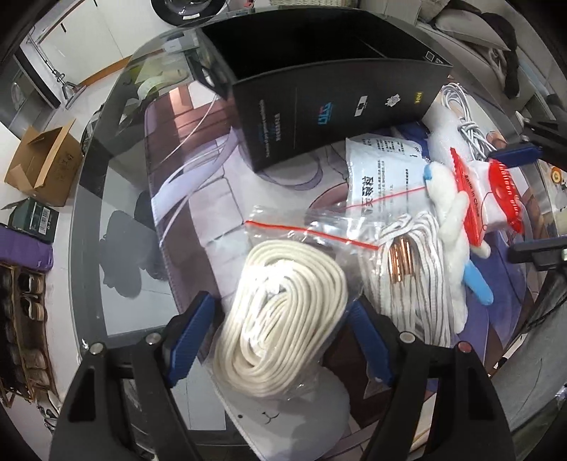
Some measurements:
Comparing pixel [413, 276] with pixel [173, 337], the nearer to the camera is pixel [173, 337].
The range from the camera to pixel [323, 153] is five inches.
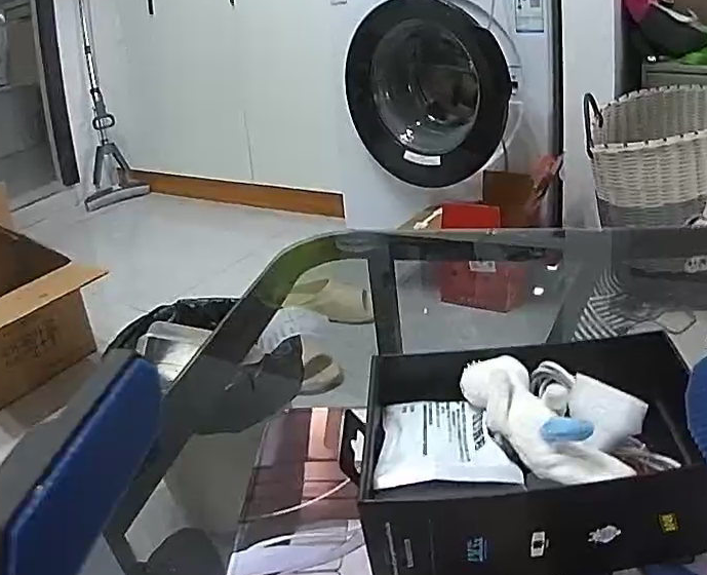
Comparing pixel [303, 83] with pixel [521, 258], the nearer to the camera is pixel [521, 258].
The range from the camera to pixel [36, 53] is eighty-one inches.
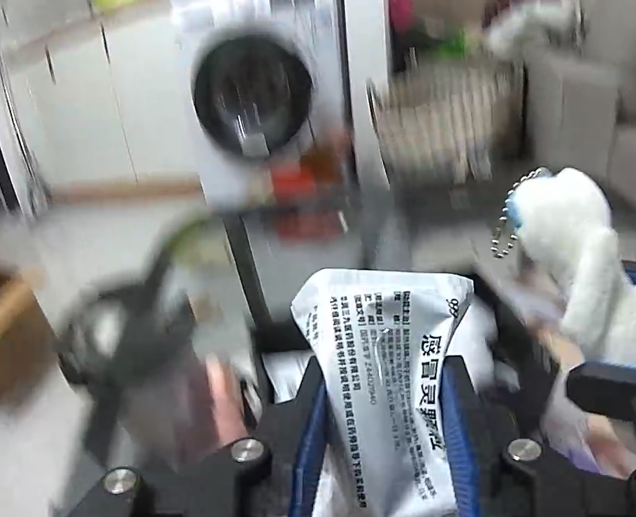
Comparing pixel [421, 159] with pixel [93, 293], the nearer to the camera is pixel [93, 293].
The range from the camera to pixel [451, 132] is forty-three inches.
